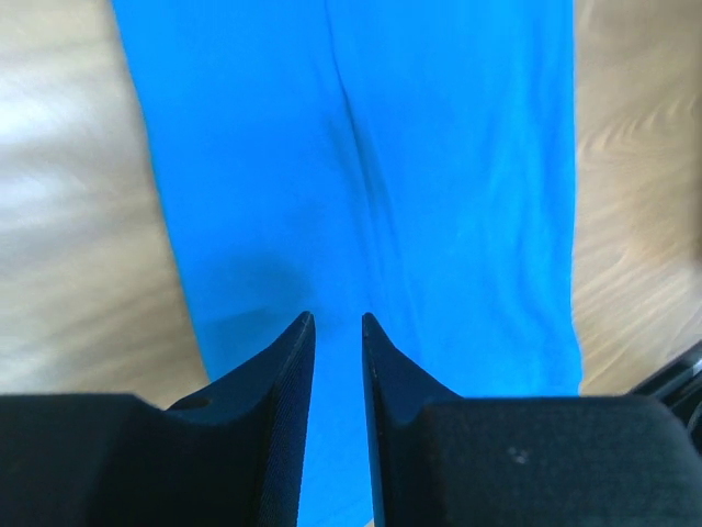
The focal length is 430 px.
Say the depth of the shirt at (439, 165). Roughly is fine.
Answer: 204 millimetres
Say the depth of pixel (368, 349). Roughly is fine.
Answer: 108 millimetres
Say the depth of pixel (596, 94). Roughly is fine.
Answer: 244 millimetres
